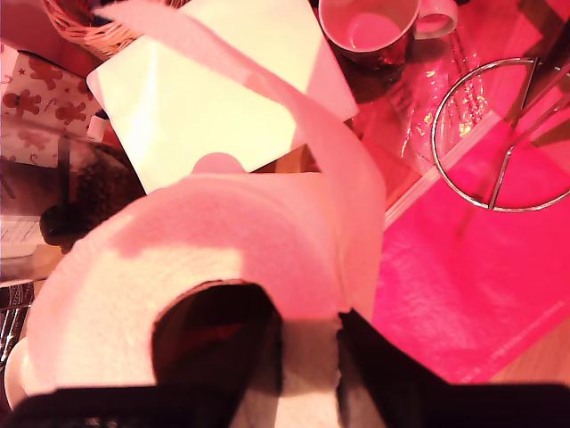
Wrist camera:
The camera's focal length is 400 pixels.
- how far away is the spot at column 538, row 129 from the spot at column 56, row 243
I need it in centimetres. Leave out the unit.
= 50.3
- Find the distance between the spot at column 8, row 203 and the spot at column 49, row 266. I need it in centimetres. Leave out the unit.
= 11.3
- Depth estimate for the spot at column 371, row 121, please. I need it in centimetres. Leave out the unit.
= 40.0
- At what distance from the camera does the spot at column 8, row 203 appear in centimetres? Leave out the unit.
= 42.7
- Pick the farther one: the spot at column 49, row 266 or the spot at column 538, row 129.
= spot at column 49, row 266
